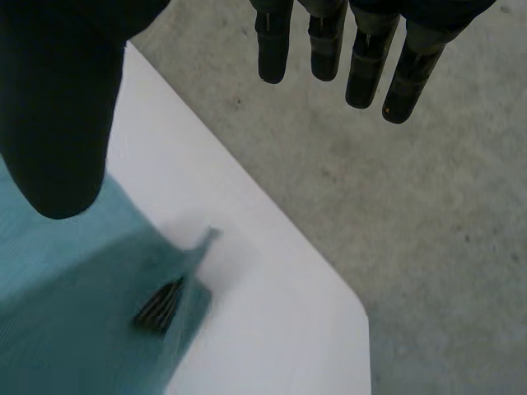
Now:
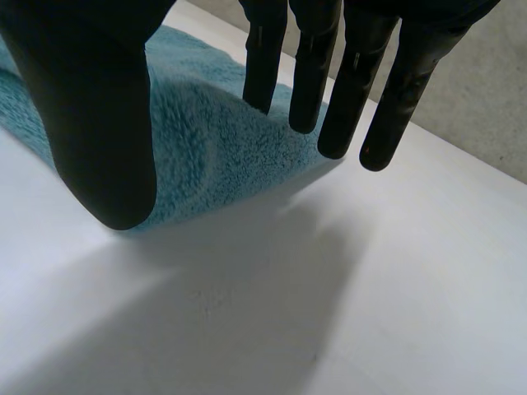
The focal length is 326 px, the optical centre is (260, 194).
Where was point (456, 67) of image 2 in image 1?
[267, 109]
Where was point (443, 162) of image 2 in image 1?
[222, 192]
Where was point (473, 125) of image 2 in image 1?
[270, 165]
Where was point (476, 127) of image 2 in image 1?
[272, 167]
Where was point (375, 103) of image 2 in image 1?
[195, 117]
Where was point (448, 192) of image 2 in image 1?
[202, 222]
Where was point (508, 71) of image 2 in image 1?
[302, 127]
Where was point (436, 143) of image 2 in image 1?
[231, 172]
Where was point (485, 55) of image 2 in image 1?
[289, 107]
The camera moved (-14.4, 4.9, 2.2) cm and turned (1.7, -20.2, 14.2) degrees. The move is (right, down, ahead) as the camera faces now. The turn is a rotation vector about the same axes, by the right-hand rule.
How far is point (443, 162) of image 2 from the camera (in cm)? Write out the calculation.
Same point in image 1: (222, 192)
Lens distortion: small
Without the rotation = (222, 192) rotated by (-1.7, 20.2, -14.2) degrees = (339, 197)
Disparity in x = 339 - 443 = -104 px
Pixels from centre = 339 - 260 = 79 px
Depth = (focal length * move right - pixels from centre * move ahead) / disparity = (326 * (-14.4) - 79 * 2.2) / (-104) = (-4694.4 - 173.8) / (-104) = -4868.2 / (-104) = 46.8 cm
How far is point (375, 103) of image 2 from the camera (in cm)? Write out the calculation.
Same point in image 1: (195, 117)
Lens distortion: small
Without the rotation = (195, 117) rotated by (-1.7, 20.2, -14.2) degrees = (295, 132)
Disparity in x = 295 - 375 = -80 px
Pixels from centre = 295 - 260 = 35 px
Depth = (focal length * move right - pixels from centre * move ahead) / disparity = (326 * (-14.4) - 35 * 2.2) / (-80) = (-4694.4 - 77) / (-80) = -4771.4 / (-80) = 59.6 cm
